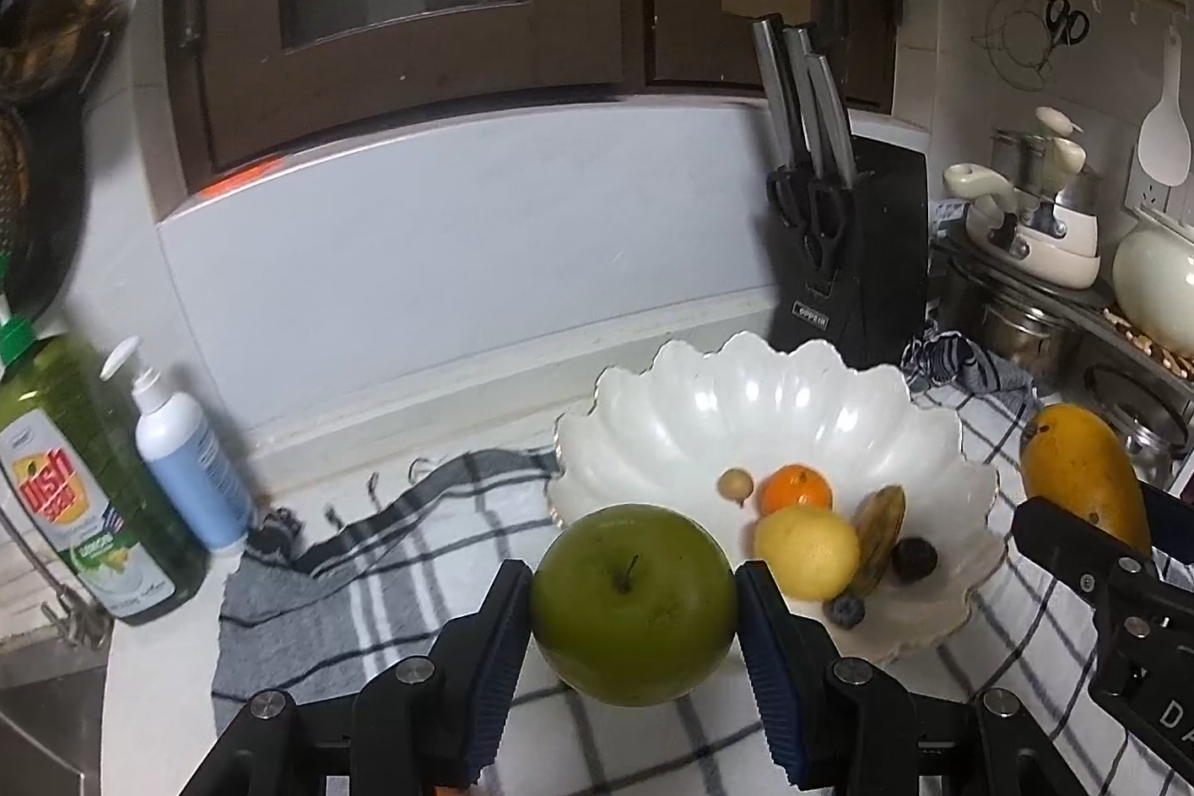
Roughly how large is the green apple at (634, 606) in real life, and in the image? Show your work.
True span ≈ 4.4 cm
Endpoints: (531, 606), (736, 606)
Span in the image = 736 - 531 = 205 px
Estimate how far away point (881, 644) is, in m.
0.24
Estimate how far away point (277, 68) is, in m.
0.24
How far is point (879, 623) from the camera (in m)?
0.26
